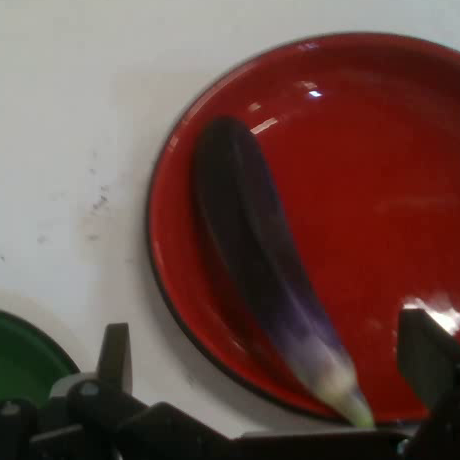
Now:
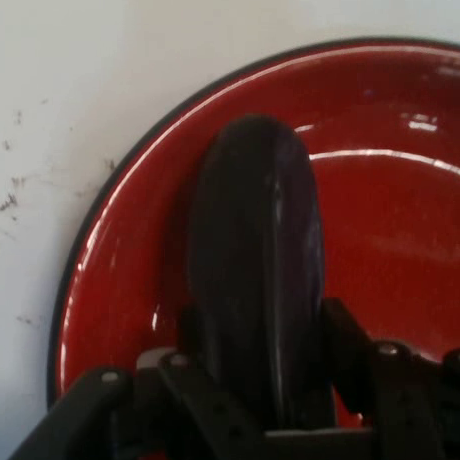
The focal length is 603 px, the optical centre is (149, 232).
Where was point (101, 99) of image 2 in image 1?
[140, 129]
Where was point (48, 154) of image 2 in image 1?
[118, 168]
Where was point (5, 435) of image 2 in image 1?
[135, 323]
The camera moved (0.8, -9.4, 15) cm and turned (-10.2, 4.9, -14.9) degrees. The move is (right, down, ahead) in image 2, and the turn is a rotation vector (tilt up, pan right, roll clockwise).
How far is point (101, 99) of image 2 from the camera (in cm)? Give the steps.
Match in image 1: (140, 129)
Lens distortion: small
Without the rotation = (140, 129) rotated by (10.2, -4.9, 14.9) degrees = (130, 9)
Shift in y = 9 - 99 = -90 px
Pixels from centre = 9 - 232 = -223 px
Depth = (focal length * move down - pixels from centre * move ahead) / shift = (603 * (-9.4) - (-223) * 15) / (-90) = (-5668.2 - (-3345)) / (-90) = -2323.2 / (-90) = 25.8 cm
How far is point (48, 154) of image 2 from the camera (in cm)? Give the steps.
Match in image 1: (118, 168)
Lens distortion: small
Without the rotation = (118, 168) rotated by (10.2, -4.9, 14.9) degrees = (97, 43)
Shift in y = 43 - 154 = -111 px
Pixels from centre = 43 - 232 = -189 px
Depth = (focal length * move down - pixels from centre * move ahead) / shift = (603 * (-9.4) - (-189) * 15) / (-111) = (-5668.2 - (-2835)) / (-111) = -2833.2 / (-111) = 25.5 cm
